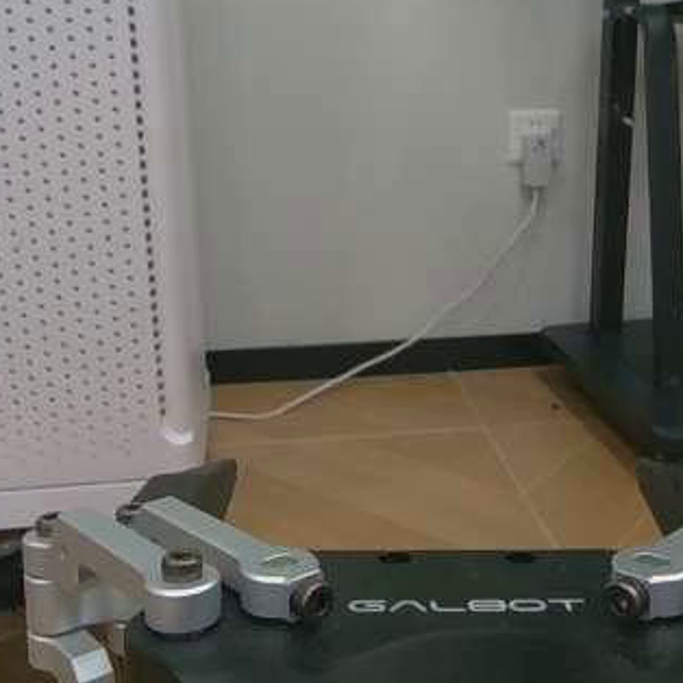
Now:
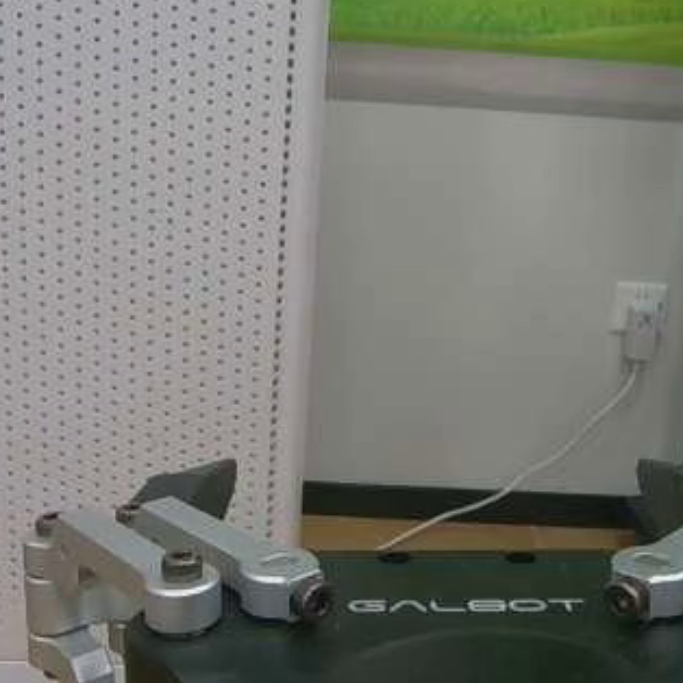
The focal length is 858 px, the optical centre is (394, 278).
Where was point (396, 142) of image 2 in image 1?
out of view
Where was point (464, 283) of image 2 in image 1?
[354, 126]
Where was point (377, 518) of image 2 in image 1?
[293, 380]
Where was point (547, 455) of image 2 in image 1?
[457, 298]
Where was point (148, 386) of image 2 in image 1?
[6, 179]
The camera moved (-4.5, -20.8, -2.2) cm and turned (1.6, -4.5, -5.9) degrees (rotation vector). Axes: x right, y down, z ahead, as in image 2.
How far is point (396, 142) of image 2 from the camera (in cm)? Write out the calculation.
In image 1: out of view, so can't triangulate
Depth ≈ 131.6 cm
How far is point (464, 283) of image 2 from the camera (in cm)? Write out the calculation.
In image 1: (354, 126)
Lens distortion: small
Without the rotation = (354, 126) rotated by (-1.6, 4.5, 5.9) degrees = (436, 151)
Parallax in y = 151 - 283 = -132 px
Pixels from centre = 151 - 278 = -127 px
Depth = (focal length × move down - pixels from centre × move ahead) / parallax = (858 × (-20.8) - (-127) × (-2.2)) / (-132) = (-17846.4 - 279.4) / (-132) = -18125.8 / (-132) = 137.3 cm
